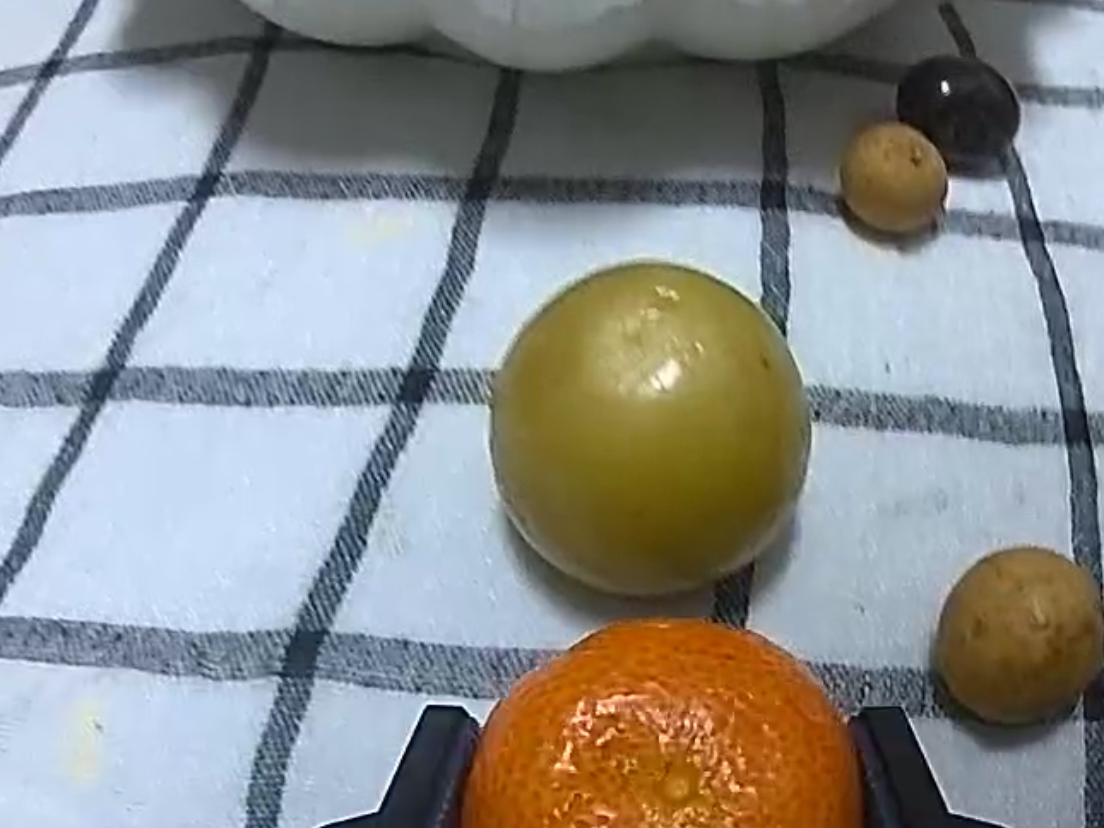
required jaw opening for the round yellow-green fruit - 1.8 inches
the dimpled orange mandarin compared to the round yellow-green fruit, nearer - the dimpled orange mandarin
